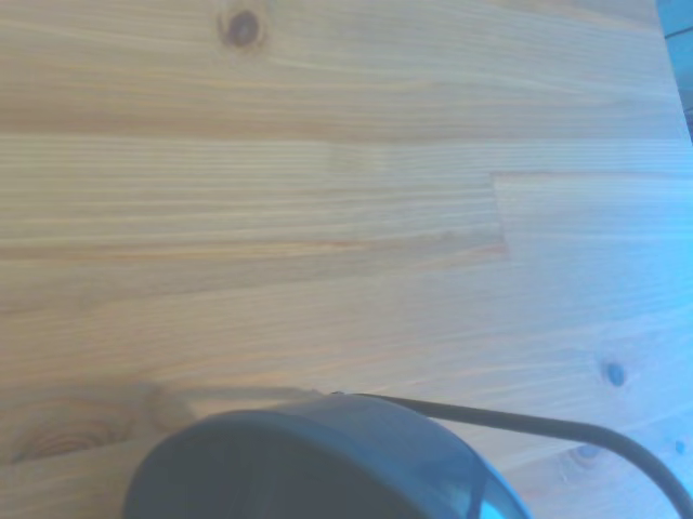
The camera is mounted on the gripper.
Question: Tell me the distance from the viewpoint to pixel (x=423, y=243).
Answer: 29.8 cm

Question: Which one is more in the foreground, pixel (x=412, y=275) or pixel (x=161, y=367)?
Answer: Pixel (x=161, y=367)

Question: Identify whichever of pixel (x=123, y=290) and pixel (x=429, y=323) lies farther from the camera.
Answer: Pixel (x=429, y=323)

Question: How far does pixel (x=429, y=323) sit from pixel (x=423, y=243)?
Answer: 3.6 cm

Question: What is the distance between the camera and pixel (x=154, y=81)?
Answer: 24.9 cm

Question: How far back from the lens is pixel (x=663, y=187)?
Answer: 40.1 cm

